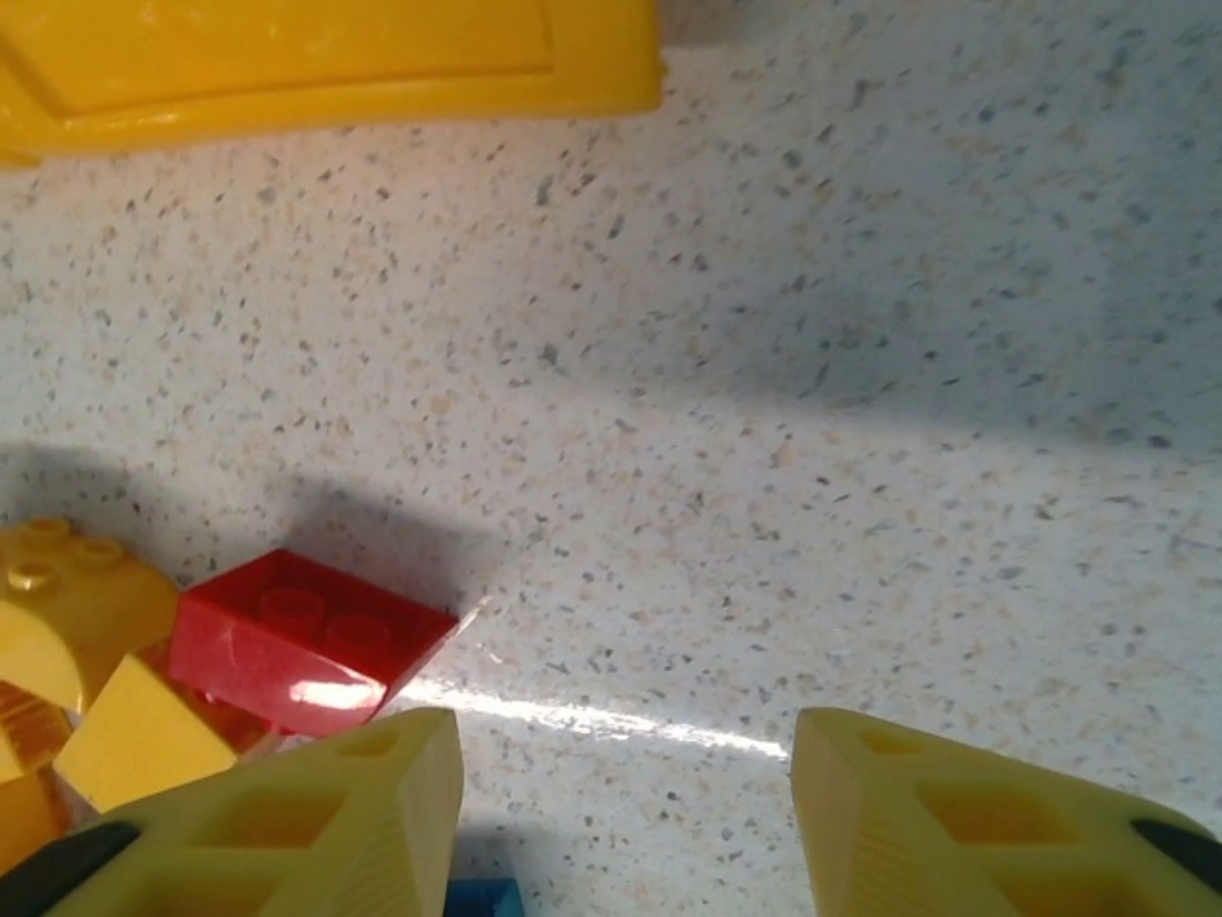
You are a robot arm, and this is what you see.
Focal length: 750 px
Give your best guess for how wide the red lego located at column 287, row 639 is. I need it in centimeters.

4.7

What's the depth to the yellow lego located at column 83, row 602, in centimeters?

16.4

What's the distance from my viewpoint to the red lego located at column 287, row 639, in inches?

5.7

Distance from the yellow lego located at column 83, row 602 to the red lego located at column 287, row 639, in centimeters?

5.8

